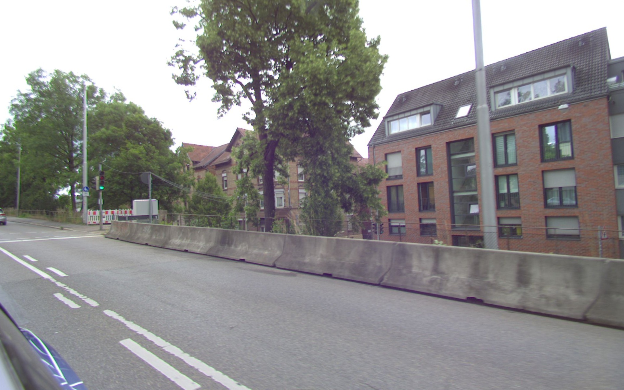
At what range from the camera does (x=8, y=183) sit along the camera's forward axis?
164 ft

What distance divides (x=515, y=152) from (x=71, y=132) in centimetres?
3835

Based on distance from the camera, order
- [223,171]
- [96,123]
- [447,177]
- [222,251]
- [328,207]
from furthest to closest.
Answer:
1. [223,171]
2. [96,123]
3. [447,177]
4. [328,207]
5. [222,251]

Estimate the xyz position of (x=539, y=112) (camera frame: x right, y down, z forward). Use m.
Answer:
(14.18, -4.80, 19.76)

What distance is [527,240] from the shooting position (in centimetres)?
2038

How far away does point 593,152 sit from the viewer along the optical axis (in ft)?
59.3

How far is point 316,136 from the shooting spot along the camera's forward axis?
1124 centimetres

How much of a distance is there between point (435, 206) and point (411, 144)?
5.22 m

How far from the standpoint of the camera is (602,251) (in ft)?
58.5

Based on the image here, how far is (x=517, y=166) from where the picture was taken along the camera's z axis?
68.1ft

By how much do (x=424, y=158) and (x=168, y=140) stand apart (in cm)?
2285

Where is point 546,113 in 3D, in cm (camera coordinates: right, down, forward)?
(1450, -475, 1965)

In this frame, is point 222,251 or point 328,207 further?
point 328,207

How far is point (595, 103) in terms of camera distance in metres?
18.0

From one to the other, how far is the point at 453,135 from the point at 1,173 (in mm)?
71659

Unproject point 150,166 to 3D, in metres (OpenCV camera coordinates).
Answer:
(-13.24, -2.23, 27.47)

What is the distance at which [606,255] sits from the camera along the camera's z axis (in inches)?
696

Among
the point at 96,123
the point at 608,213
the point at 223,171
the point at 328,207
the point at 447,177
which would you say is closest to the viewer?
the point at 328,207

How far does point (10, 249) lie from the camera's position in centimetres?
1420

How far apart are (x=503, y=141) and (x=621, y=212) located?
7.14 metres

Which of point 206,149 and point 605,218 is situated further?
point 206,149

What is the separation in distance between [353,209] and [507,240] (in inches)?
522

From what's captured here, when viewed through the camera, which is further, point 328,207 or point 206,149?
point 206,149
